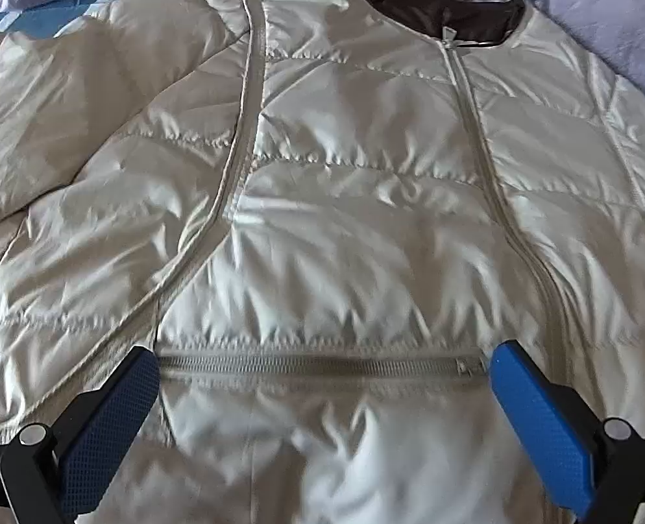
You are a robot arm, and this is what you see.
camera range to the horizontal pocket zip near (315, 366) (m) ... 0.13
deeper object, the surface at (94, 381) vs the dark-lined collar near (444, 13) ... dark-lined collar near (444, 13)
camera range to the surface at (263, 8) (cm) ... 25
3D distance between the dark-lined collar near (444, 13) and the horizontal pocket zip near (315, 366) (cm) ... 32
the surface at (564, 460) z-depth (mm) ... 66
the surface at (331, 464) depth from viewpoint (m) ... 0.12
